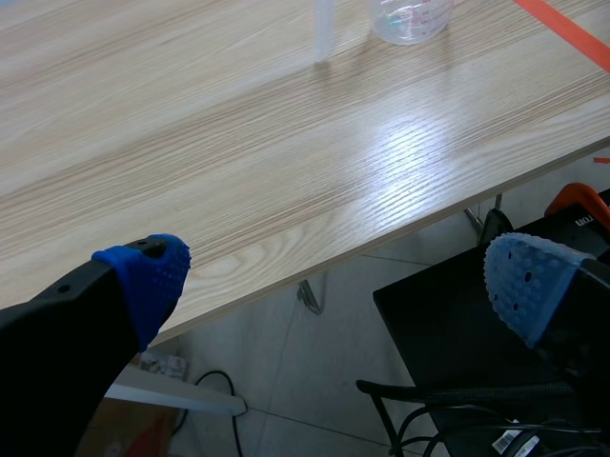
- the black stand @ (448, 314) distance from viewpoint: 464 millimeters
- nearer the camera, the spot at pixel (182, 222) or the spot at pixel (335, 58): The spot at pixel (182, 222)
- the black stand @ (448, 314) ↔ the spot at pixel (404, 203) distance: 245 millimeters
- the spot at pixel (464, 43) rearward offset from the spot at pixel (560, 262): 260 millimeters
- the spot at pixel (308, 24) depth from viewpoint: 399 millimeters
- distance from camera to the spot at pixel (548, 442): 358 millimeters
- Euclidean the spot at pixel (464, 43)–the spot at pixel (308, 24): 162 millimeters
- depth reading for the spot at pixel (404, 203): 278 millimeters
